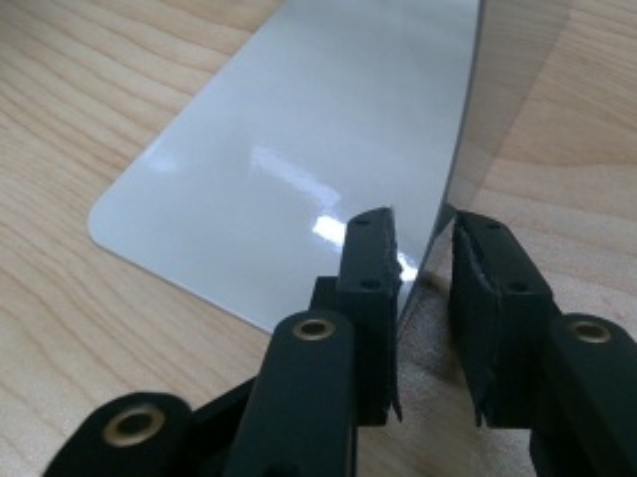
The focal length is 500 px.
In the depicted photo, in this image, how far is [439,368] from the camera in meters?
0.102

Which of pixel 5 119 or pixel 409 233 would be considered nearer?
pixel 409 233

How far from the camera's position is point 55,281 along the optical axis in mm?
127

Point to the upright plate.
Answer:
(517,55)

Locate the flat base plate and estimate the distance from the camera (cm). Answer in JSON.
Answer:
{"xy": [288, 158], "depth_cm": 13.6}

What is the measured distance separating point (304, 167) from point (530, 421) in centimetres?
8.5

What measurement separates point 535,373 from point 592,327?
0.011 metres

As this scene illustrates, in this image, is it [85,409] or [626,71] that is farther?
[626,71]

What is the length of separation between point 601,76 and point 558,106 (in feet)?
0.063

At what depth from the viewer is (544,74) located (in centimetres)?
14.1

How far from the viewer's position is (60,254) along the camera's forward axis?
130 millimetres

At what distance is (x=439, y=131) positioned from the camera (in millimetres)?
134

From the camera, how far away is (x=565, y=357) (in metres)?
0.060

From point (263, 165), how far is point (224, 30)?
60 millimetres

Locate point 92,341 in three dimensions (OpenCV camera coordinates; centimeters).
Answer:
(-4.9, 2.3, 11.7)

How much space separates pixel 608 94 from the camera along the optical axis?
134mm

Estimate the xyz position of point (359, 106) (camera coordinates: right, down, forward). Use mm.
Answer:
(12, -38, 143)

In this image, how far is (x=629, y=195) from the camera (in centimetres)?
11.6
